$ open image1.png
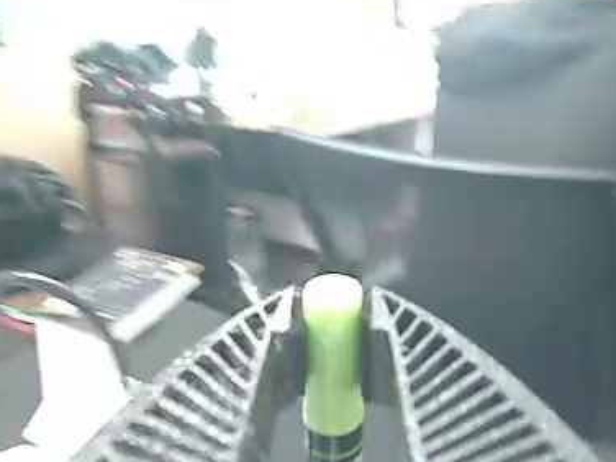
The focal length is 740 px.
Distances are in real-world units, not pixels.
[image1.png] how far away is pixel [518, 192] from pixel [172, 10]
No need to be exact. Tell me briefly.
Approximately 271 cm.

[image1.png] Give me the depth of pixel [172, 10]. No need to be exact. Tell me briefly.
317 cm or so.

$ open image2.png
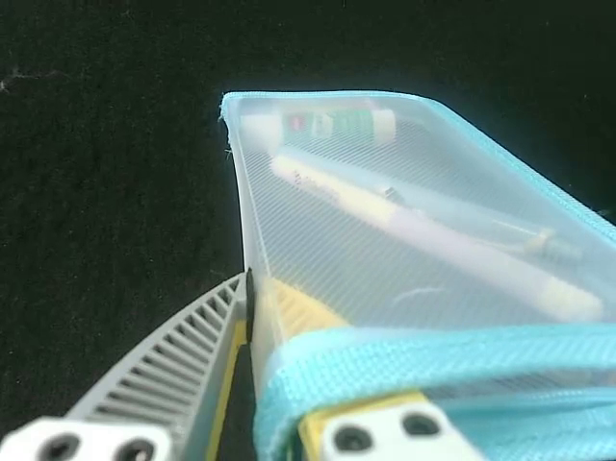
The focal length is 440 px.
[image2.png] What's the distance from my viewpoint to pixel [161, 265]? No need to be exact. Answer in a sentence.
The depth is 24 cm.

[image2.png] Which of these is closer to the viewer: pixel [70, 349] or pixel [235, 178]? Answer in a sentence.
Pretty sure it's pixel [70, 349].

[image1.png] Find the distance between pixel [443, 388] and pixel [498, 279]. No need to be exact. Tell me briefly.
Roughly 71 cm.

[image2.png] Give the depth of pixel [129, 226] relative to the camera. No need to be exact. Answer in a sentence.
That's 25 cm.

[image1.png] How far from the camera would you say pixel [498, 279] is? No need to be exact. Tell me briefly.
Estimated at 79 cm.

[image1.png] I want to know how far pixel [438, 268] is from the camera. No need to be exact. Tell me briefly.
Roughly 84 cm from the viewpoint.

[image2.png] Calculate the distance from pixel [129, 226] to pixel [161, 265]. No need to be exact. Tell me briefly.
About 3 cm.

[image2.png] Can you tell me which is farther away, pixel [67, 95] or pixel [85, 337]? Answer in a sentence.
Pixel [67, 95] sits farther back.

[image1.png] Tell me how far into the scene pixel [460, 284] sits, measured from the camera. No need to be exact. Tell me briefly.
Roughly 82 cm from the viewpoint.

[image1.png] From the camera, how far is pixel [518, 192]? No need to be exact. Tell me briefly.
Roughly 74 cm.

